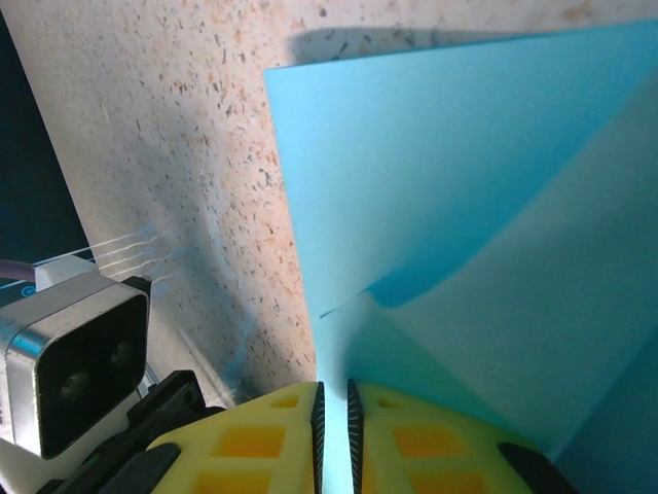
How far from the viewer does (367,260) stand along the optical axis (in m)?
0.078

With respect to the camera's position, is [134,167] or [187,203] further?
[134,167]

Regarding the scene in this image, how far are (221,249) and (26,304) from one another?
0.061 m

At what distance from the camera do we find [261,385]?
168 mm

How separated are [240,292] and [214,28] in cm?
8.7

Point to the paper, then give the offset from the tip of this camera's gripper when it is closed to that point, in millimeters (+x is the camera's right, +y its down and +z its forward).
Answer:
[463, 206], offset (18, -41, -34)

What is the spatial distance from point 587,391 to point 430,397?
0.095ft

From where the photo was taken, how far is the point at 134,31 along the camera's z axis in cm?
14.3

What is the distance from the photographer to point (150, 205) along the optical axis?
21.0cm

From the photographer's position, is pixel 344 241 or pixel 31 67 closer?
pixel 344 241

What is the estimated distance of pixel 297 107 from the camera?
80 millimetres

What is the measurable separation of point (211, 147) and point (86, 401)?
3.63 inches

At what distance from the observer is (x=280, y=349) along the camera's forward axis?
0.455ft

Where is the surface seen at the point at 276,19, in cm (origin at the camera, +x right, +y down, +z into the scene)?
(-1.1, -4.7, 8.0)

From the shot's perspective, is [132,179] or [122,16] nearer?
[122,16]

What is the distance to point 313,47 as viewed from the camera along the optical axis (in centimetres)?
7.5

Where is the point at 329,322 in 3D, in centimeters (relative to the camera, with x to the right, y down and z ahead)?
(0.0, 1.7, 9.5)

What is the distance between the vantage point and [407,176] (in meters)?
0.064
